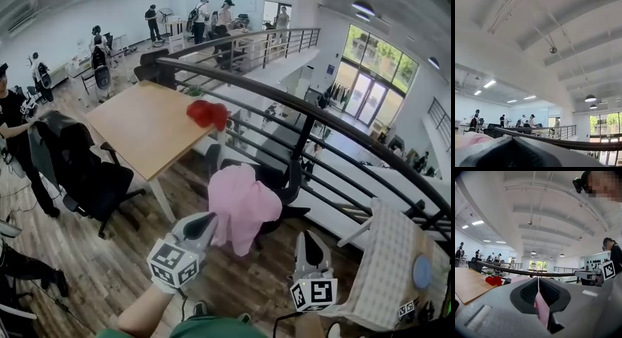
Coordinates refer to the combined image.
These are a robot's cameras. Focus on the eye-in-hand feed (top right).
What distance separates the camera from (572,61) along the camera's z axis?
4.094m

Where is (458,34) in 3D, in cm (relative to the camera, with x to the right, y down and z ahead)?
(-175.0, -125.0, 130.3)

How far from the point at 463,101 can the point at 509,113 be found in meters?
3.905

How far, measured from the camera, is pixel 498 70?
2015 millimetres

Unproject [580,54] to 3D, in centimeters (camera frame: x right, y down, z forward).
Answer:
(186.3, -124.6, 372.8)

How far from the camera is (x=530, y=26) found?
2.389 m

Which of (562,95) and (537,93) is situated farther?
(562,95)

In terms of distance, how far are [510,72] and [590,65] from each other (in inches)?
160.55

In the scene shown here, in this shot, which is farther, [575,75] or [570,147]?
[575,75]

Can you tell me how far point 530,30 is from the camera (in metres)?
2.525

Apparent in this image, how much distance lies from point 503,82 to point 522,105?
14.691ft

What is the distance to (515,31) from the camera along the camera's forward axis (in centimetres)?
246.7

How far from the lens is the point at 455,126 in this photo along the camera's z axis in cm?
371.7

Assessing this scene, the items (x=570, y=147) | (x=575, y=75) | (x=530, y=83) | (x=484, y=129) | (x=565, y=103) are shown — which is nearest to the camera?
(x=570, y=147)

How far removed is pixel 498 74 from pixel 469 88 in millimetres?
4949

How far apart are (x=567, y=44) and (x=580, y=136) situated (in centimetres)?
690.2

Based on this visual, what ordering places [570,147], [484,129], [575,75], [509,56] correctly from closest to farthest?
1. [570,147]
2. [484,129]
3. [509,56]
4. [575,75]

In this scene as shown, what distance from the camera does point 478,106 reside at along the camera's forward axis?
5.141m

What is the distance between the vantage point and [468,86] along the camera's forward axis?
15.886 feet

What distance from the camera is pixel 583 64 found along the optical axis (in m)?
4.289

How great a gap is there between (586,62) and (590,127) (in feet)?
16.863

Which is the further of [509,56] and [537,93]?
[537,93]

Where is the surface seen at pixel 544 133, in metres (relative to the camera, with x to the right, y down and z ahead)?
(0.358, 2.198, 3.494)
